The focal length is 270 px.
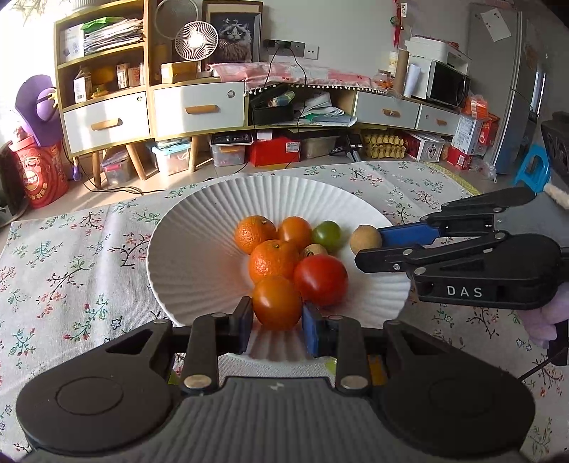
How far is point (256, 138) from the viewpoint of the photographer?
3.600 ft

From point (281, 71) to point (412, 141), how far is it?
937mm

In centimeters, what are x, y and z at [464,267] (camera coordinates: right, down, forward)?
(9.5, 1.2, 10.9)

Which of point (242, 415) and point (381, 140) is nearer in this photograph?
point (242, 415)

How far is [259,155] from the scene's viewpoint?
3.693 feet

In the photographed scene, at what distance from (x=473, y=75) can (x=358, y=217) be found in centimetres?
196.3

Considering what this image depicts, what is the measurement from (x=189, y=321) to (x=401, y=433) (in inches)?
5.09

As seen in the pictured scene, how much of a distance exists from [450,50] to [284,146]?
1185 mm

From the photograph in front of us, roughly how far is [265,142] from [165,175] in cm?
46.1

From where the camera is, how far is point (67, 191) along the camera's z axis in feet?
3.08

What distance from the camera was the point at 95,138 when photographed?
2.627ft

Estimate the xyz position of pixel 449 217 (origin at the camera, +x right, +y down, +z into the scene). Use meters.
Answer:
(0.126, -0.019, 0.162)

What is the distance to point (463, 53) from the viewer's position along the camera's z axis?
38.76 inches

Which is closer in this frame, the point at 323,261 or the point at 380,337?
the point at 380,337

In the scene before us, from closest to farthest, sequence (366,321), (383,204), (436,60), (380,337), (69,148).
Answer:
(380,337) → (366,321) → (383,204) → (69,148) → (436,60)

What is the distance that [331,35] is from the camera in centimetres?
106.8

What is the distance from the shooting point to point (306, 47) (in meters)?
1.09

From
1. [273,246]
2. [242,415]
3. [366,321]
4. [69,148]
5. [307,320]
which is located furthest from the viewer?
[69,148]

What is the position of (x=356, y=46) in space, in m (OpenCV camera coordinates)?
(0.449, -1.105, 1.133)

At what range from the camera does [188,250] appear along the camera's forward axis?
0.21m

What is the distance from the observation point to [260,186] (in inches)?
10.87

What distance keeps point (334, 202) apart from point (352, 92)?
109.3 cm

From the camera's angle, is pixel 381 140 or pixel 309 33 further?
pixel 381 140
